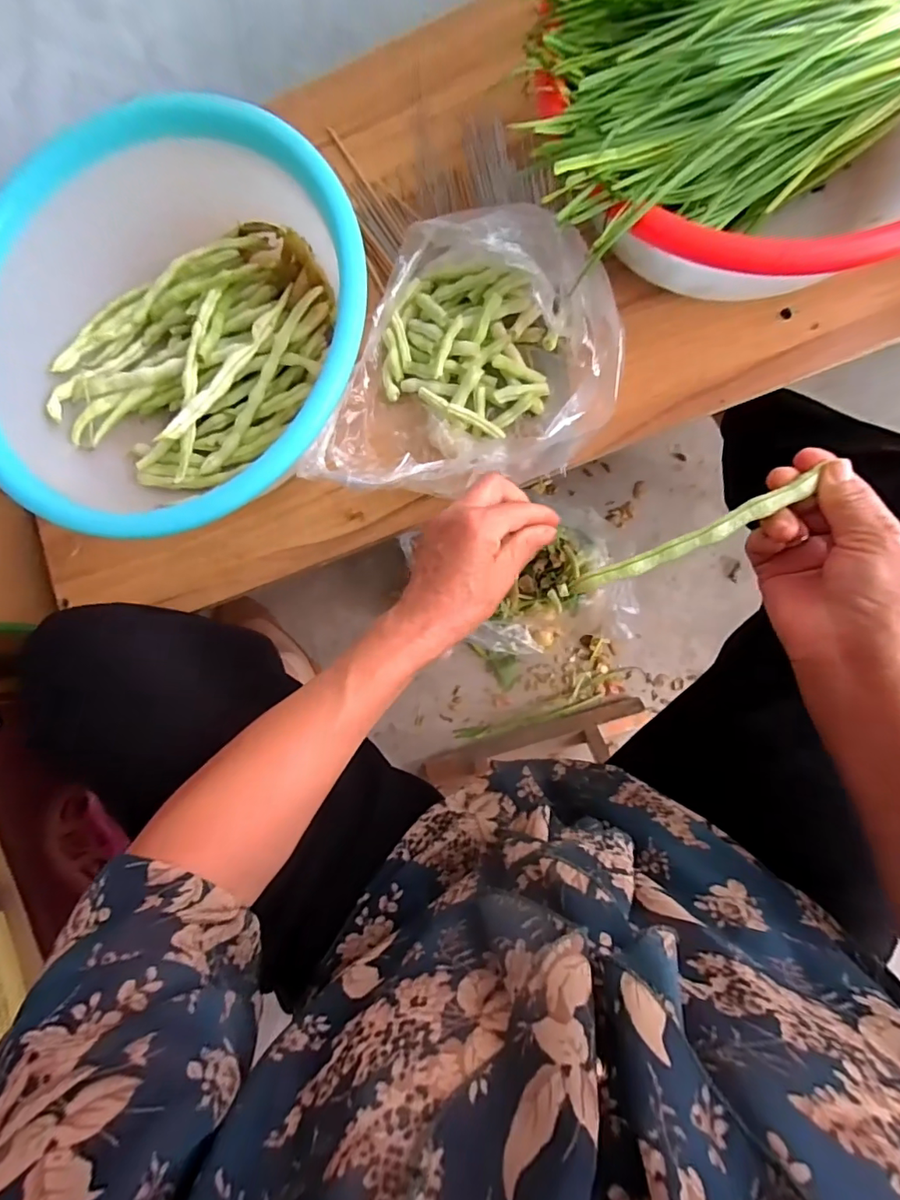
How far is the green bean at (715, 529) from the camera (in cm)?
32.4
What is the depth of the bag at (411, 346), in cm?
43.5
